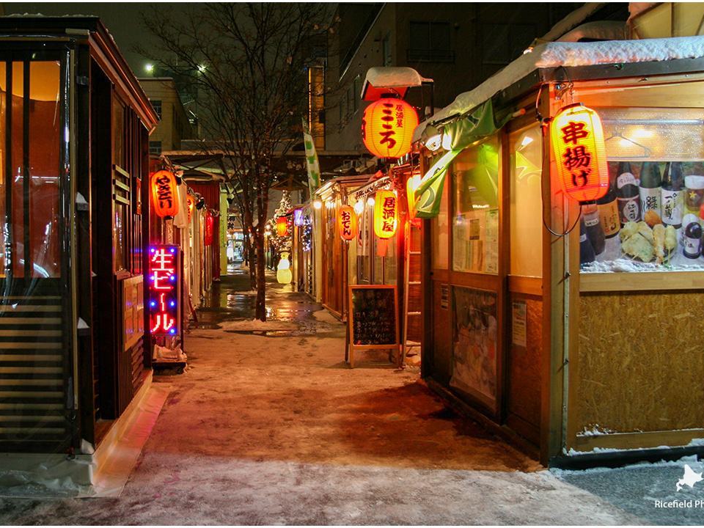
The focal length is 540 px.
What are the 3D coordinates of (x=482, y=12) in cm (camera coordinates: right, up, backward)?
(586, 1129, -2407)

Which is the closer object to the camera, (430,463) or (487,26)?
(430,463)

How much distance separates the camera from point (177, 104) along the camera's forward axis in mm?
41304

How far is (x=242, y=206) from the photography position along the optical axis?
26993mm

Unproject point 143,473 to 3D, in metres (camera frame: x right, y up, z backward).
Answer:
(-2.01, -2.02, -5.20)

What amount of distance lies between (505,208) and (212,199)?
24.0 metres

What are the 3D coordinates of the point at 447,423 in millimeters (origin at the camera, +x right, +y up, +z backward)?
(1216, -2023, -6798)

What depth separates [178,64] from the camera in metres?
17.2

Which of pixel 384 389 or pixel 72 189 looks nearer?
pixel 72 189

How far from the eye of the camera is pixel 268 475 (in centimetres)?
515

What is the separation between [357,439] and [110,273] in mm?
3337

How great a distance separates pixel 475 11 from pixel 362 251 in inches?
612

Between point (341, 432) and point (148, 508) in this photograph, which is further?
point (341, 432)

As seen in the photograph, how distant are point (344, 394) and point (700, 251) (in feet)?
16.6

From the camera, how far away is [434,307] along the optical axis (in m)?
8.64

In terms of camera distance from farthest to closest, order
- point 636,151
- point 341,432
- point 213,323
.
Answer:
point 213,323, point 341,432, point 636,151

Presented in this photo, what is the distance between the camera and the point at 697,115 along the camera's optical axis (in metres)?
5.34

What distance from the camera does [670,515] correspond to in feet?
14.0

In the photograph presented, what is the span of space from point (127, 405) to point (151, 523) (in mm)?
2514

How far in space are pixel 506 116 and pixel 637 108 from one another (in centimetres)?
129

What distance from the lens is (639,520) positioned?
4.17m

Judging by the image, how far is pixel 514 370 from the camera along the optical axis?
6.04 meters

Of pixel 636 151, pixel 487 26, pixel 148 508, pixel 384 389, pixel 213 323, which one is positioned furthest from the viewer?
pixel 487 26
